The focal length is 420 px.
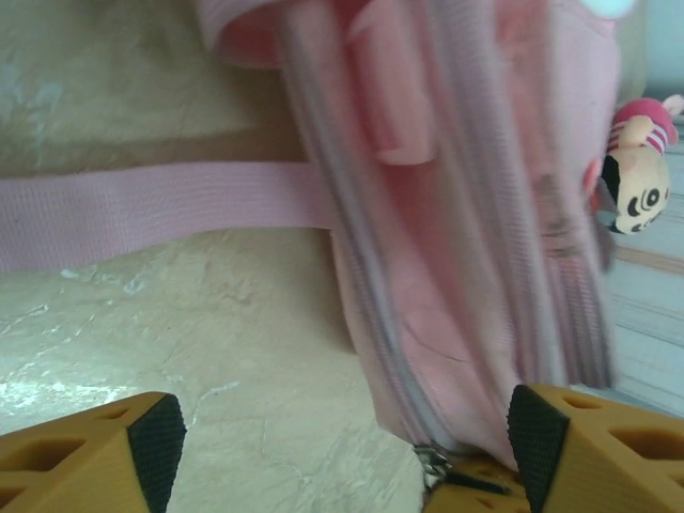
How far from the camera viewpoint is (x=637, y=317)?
2.189 ft

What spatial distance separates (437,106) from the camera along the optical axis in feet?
0.33

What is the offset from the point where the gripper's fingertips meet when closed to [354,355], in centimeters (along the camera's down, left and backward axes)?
(2.8, -0.9, -16.4)

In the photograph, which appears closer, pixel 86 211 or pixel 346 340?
pixel 86 211

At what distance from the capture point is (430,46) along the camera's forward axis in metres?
0.09

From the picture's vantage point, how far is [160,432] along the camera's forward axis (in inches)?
3.35

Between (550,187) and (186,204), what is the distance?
0.377 ft

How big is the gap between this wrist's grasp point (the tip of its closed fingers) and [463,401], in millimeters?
62

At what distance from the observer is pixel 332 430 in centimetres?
26.4

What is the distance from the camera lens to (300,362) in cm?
22.1

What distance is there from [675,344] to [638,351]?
4.9 cm

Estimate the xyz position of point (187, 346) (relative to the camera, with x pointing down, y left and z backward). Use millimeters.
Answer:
(37, 60, -165)

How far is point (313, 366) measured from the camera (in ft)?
0.75

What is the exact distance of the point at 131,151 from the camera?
0.13 m

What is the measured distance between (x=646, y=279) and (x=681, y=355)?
12.4cm

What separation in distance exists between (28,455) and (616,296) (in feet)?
2.66

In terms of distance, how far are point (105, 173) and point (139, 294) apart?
43 millimetres

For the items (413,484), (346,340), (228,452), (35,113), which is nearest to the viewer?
(35,113)

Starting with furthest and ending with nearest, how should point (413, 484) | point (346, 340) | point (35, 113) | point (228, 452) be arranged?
point (413, 484) > point (346, 340) > point (228, 452) > point (35, 113)

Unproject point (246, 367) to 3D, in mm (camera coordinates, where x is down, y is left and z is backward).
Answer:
(52, 42, -192)

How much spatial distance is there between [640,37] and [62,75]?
2.389 ft

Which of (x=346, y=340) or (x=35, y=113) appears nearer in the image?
(x=35, y=113)

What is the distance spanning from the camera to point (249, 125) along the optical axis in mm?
158

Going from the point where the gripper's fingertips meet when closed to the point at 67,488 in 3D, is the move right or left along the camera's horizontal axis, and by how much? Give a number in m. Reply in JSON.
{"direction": "left", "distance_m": 0.039}

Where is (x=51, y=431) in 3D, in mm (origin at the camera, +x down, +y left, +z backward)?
(31, 51, -73)

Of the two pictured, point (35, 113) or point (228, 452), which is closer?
point (35, 113)

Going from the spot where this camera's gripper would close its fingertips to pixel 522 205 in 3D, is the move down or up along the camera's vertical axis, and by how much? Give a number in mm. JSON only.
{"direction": "up", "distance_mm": 47}
